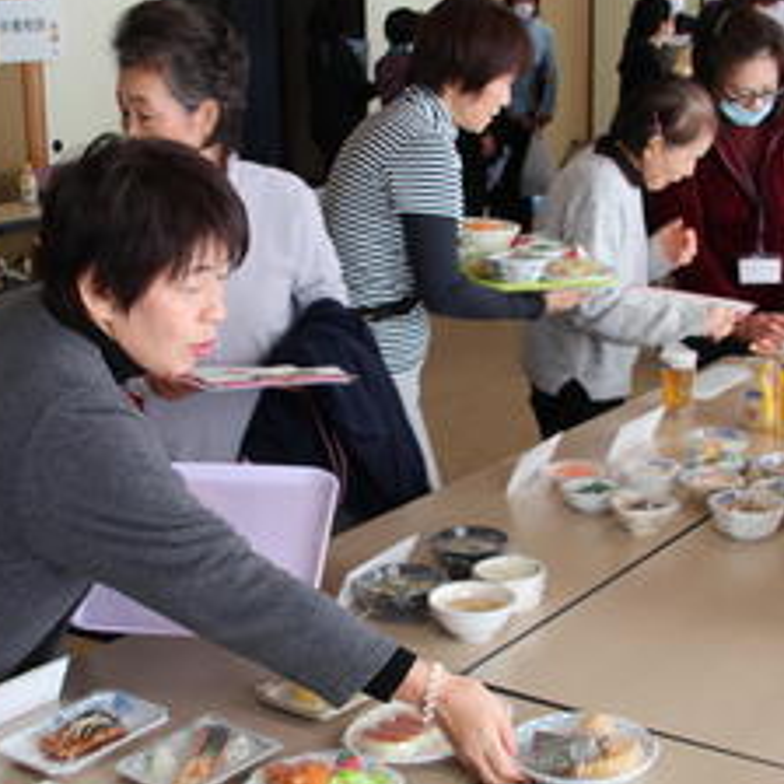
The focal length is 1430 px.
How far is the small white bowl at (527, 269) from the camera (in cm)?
266.0
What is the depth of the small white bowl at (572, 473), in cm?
243.2
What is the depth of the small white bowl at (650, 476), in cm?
236.1
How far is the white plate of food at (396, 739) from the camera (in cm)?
155.6
